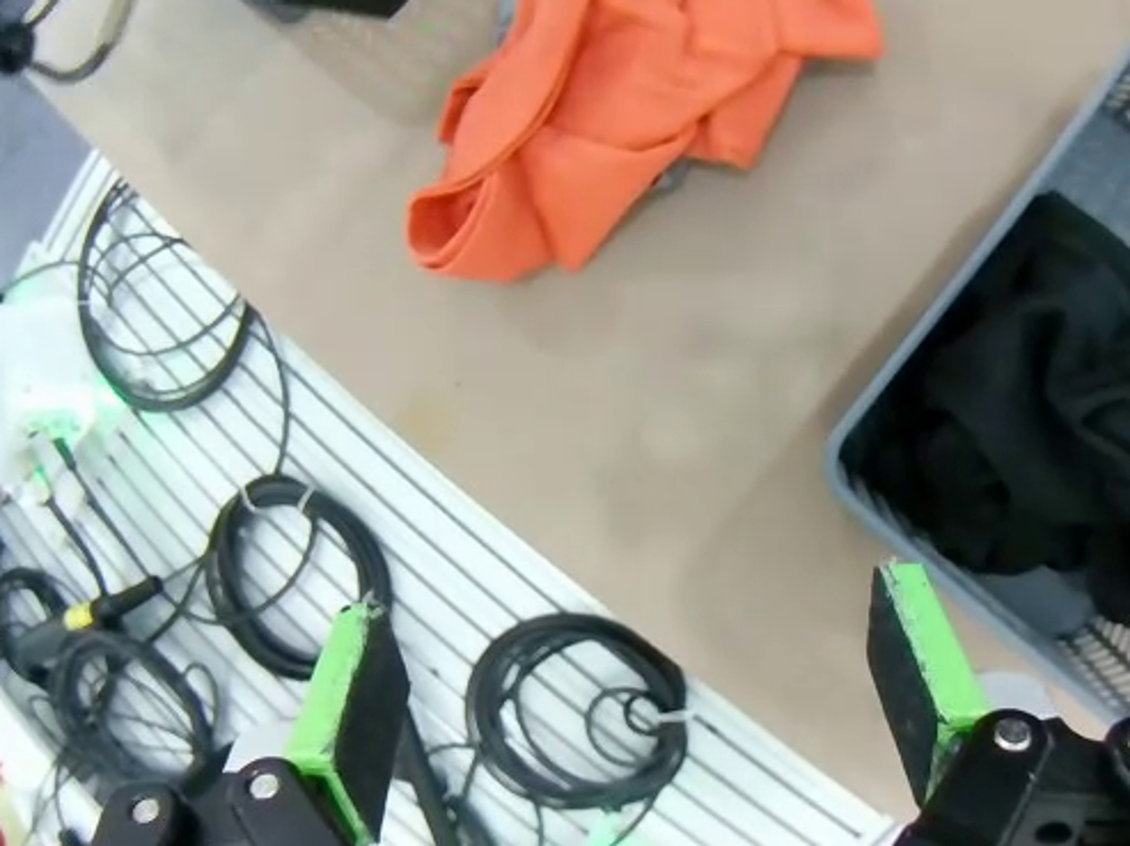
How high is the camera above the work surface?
Approximately 48.7 cm.
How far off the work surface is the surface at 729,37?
Approximately 6.6 cm.
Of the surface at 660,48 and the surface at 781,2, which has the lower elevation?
The surface at 781,2.
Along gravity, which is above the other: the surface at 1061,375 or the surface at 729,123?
The surface at 1061,375.
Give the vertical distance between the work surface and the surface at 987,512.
Approximately 11.0 cm.
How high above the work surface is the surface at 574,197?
Approximately 4.8 cm.
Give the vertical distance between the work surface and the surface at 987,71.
Approximately 0.0 cm.
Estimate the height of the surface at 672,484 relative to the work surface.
Approximately 0.0 cm.
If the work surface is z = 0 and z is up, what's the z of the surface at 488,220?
Approximately 6.7 cm.
